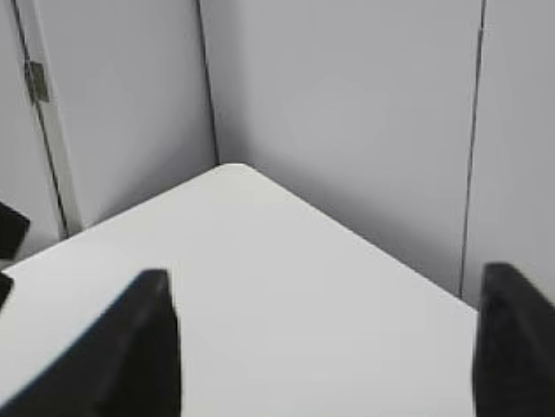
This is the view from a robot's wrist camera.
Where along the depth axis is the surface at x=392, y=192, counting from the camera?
Approx. 93.6 centimeters.
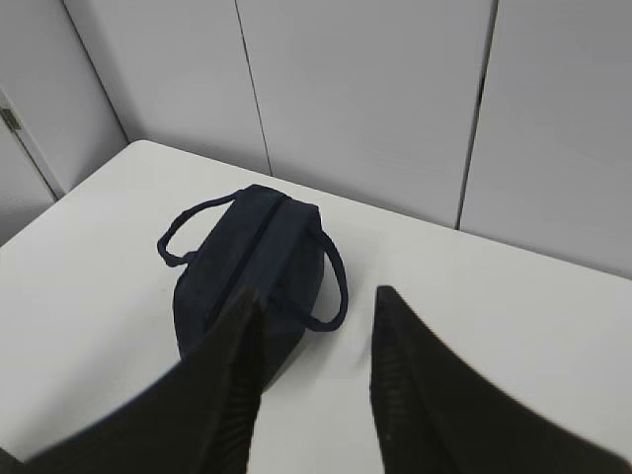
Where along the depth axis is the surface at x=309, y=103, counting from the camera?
Approx. 85.3 centimeters.
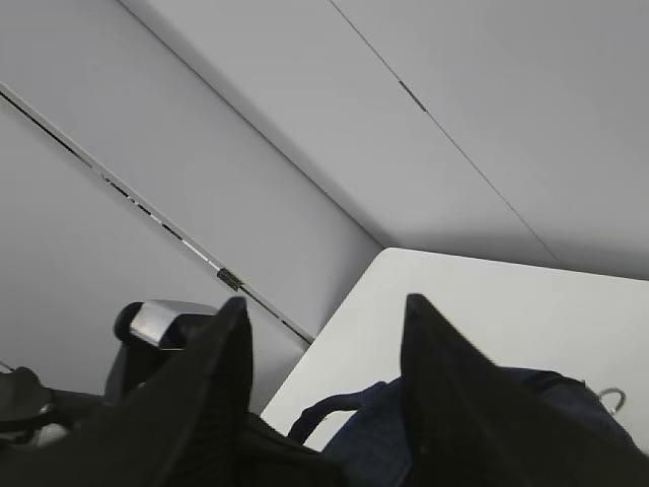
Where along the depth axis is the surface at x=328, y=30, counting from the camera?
Approx. 55.4 centimeters.
